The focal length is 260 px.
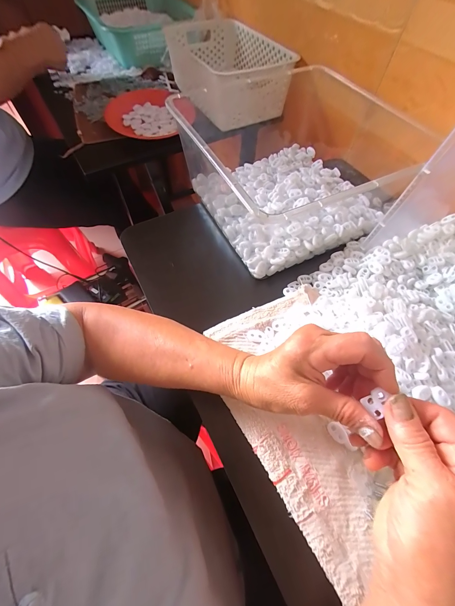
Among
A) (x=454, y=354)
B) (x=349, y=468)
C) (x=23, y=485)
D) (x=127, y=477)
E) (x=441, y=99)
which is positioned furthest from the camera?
(x=441, y=99)

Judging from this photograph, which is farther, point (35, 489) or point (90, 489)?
point (90, 489)

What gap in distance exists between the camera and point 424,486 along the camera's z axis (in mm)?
160

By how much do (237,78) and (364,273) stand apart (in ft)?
1.718

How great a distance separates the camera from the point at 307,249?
1.282ft

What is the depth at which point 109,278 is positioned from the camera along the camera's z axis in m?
0.892

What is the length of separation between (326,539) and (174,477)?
0.533 feet

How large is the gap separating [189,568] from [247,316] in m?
0.255

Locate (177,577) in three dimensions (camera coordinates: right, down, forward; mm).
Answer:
(-38, 213, 201)

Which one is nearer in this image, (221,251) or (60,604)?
(60,604)

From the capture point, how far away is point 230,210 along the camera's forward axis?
0.442 meters

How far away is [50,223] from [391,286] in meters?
0.935

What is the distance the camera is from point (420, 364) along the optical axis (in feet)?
0.967

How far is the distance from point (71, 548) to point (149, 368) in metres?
0.143

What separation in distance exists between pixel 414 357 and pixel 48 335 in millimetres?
397

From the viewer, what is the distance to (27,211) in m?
0.761

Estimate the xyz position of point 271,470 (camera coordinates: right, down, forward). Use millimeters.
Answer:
(45, 170, 263)

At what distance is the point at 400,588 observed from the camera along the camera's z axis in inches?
6.19

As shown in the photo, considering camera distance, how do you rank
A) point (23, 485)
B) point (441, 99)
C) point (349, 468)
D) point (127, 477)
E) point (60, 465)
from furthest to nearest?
point (441, 99), point (349, 468), point (127, 477), point (60, 465), point (23, 485)

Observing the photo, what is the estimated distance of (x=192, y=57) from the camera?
2.333ft

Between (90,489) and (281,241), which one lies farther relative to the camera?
(281,241)

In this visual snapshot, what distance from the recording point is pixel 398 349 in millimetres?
294

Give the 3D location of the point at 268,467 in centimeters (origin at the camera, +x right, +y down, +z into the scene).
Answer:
(4.2, 16.7, 26.5)
